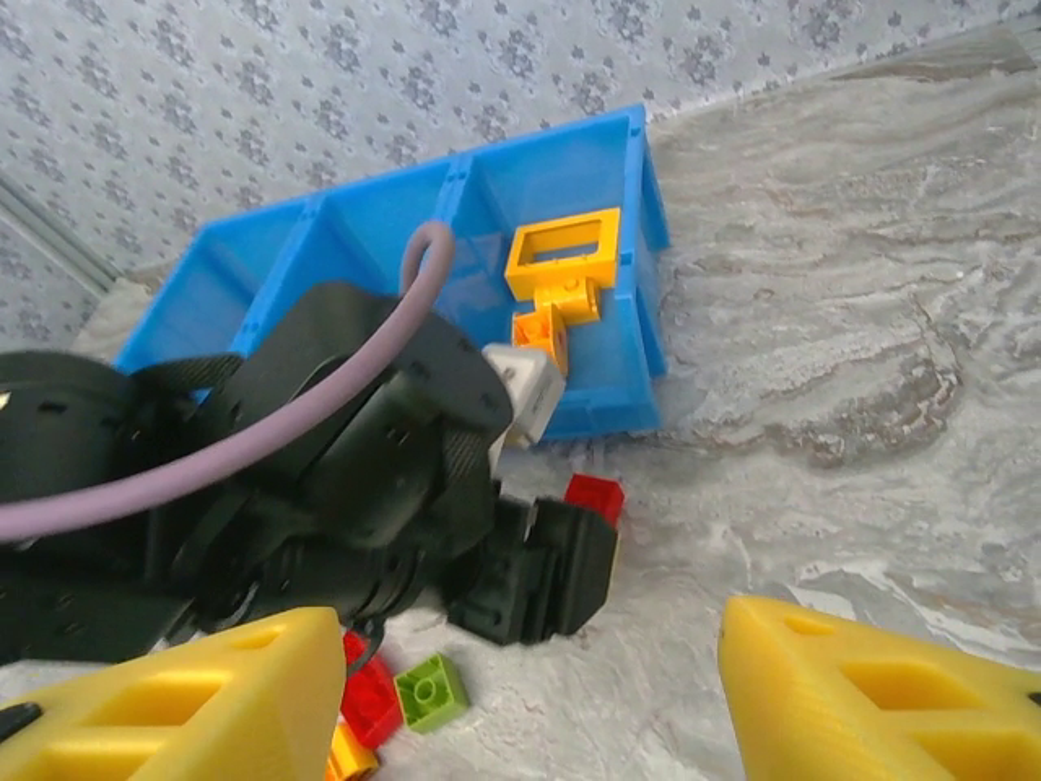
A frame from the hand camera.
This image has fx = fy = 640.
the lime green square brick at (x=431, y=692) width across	3.6 cm
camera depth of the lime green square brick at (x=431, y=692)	37.4 cm
